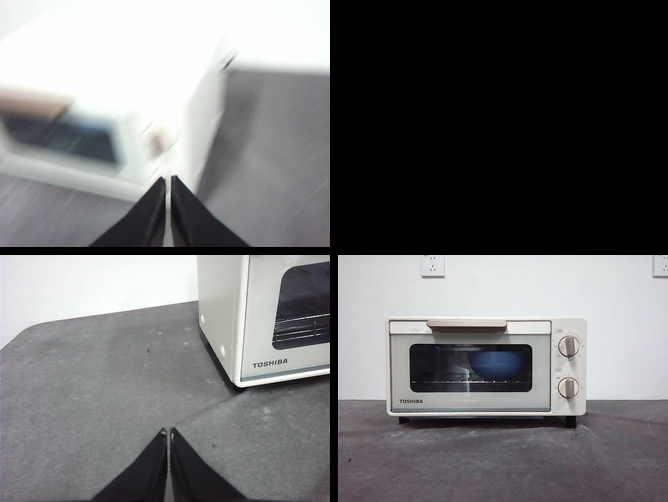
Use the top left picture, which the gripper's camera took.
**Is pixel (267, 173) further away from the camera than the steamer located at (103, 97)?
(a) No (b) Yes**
b

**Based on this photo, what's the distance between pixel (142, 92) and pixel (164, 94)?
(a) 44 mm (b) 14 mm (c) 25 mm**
c

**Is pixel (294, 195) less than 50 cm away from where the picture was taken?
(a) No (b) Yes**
b

